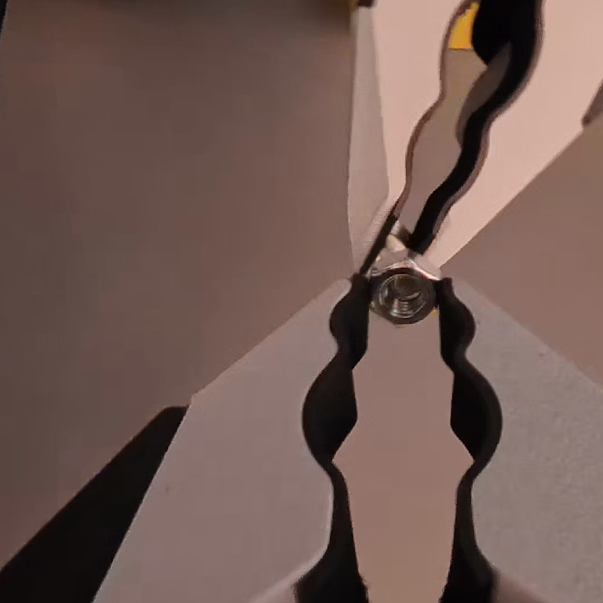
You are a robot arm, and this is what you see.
- Need the farther of the spot at pixel x=93, y=36 and the spot at pixel x=20, y=314 from the camera.
- The spot at pixel x=93, y=36
- Which of the spot at pixel x=572, y=329 and the spot at pixel x=122, y=5 is at the greater distance from the camera?
- The spot at pixel x=122, y=5
- Depth to the spot at pixel x=313, y=318, please. Roughly is fine.
- 5 inches
- Depth estimate for the spot at pixel x=16, y=169, please. Roughly is fine.
- 15 inches
- Could you estimate how far the spot at pixel x=451, y=484 is from the camera? Roughly is fine.
- 13 inches
- If you stretched a string from the spot at pixel x=313, y=318 straight to the spot at pixel x=93, y=36, how long would it be? Roughly is fine.
- 14 inches
